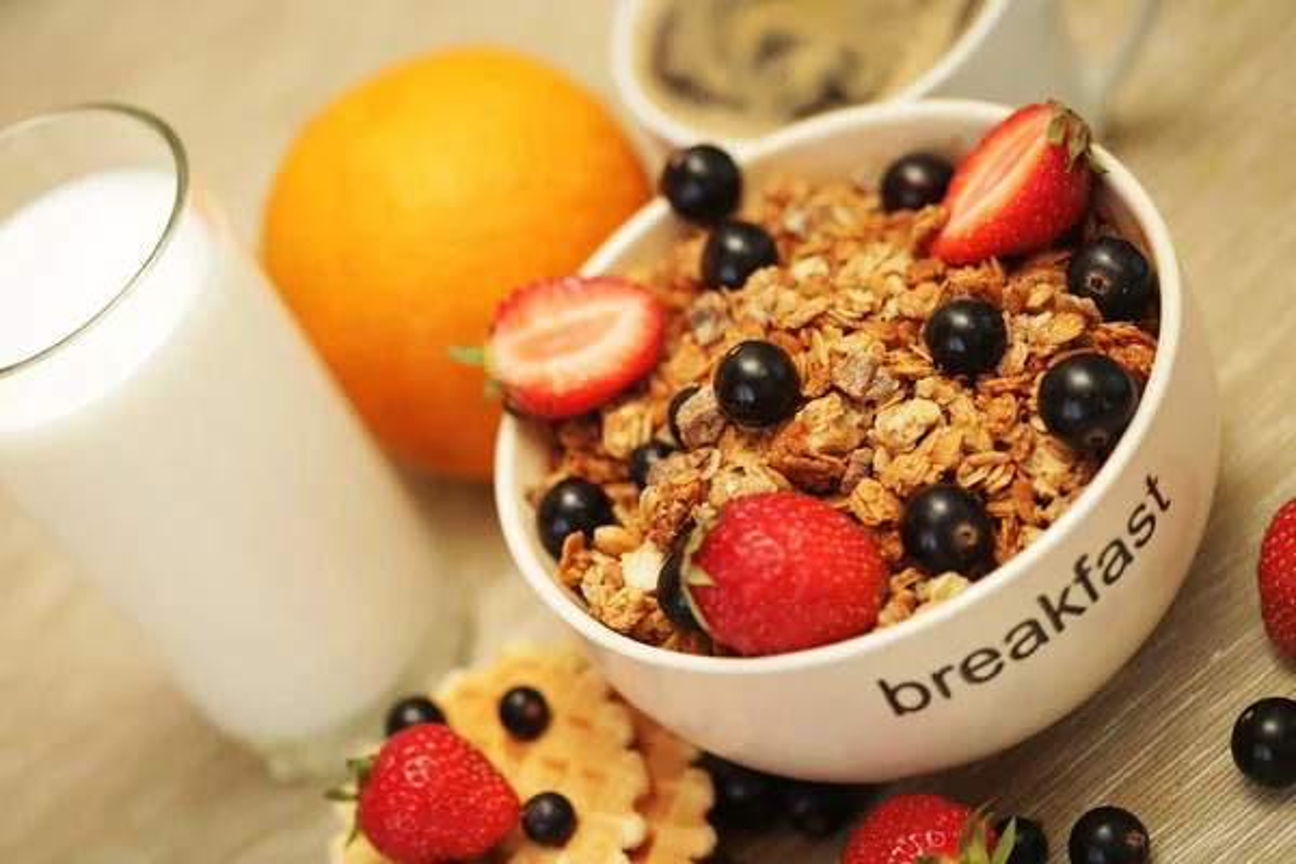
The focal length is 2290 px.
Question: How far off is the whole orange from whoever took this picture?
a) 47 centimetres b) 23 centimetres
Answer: a

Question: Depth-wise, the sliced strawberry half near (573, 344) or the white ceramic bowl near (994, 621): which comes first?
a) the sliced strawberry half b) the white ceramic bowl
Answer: b

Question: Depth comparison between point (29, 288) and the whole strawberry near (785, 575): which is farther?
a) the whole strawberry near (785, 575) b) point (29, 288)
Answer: b

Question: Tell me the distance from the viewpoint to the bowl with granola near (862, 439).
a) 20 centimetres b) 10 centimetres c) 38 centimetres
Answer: c

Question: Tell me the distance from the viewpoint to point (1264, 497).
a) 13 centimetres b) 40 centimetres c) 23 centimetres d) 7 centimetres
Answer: b

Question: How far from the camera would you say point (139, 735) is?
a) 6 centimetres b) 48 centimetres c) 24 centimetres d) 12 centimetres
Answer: b

